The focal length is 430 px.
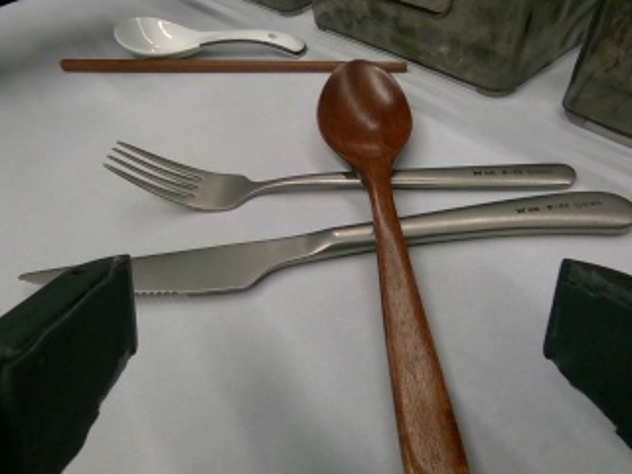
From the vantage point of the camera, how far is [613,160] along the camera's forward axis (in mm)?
173

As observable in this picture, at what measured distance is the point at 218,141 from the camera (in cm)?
22.0

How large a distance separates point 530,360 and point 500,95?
13.5cm

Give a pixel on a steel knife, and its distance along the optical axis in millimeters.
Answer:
(322, 245), 159 millimeters

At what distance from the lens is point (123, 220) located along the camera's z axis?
192 millimetres

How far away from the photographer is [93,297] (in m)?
0.070

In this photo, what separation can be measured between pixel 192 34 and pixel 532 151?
227 mm

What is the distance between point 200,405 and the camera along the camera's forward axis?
13.0 cm

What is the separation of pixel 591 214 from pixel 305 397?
0.115 meters

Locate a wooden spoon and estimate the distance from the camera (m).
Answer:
[386,245], 0.150 m

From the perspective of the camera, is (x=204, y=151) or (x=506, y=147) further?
(x=204, y=151)

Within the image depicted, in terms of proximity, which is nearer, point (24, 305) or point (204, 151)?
point (24, 305)

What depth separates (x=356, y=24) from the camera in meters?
0.257

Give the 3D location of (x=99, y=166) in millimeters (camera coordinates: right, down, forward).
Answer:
(-115, -37, 222)

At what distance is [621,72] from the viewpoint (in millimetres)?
166

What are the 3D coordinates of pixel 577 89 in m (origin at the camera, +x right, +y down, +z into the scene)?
(0.109, -0.061, 0.183)

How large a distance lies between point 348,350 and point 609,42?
0.150 m

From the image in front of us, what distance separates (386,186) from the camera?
165 millimetres

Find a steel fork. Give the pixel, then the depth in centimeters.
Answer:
(273, 184), 18.6 centimeters

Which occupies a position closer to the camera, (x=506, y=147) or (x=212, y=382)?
(x=212, y=382)
